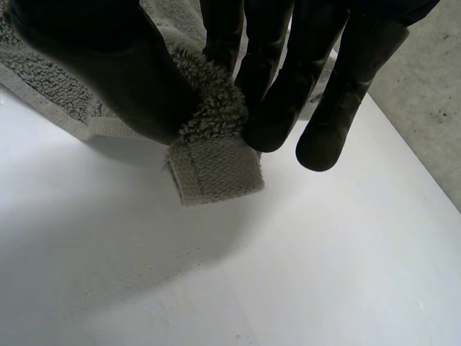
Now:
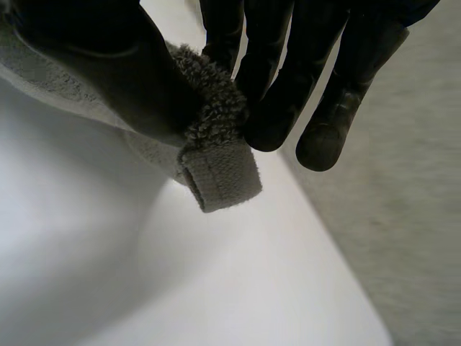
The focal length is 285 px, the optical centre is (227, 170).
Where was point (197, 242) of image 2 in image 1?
[340, 214]
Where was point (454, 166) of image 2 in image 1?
out of view
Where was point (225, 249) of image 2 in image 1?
[371, 226]
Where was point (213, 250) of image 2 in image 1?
[360, 226]
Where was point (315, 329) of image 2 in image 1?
out of view
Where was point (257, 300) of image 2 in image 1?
[424, 299]
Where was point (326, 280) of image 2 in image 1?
out of view
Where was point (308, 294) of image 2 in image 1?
out of view
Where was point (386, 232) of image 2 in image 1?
out of view
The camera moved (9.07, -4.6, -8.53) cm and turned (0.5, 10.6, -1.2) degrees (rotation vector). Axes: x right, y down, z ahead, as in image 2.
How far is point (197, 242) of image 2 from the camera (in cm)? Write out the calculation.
Same point in image 1: (340, 214)
Lens distortion: small
Without the rotation = (340, 214) rotated by (-0.5, -10.6, 1.2) degrees = (282, 216)
Parallax in x = 282 - 197 = 85 px
Pixels from centre = 282 - 227 = 55 px
Depth = (focal length * move right - pixels from centre * move ahead) / parallax = (285 * 9.07 - 55 * (-8.53)) / 85 = (2584.95 - (-469.15)) / 85 = 3054.1 / 85 = 35.9 cm
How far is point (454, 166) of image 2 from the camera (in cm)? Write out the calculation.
Same point in image 1: out of view, so can't triangulate
Depth ~ 51.5 cm
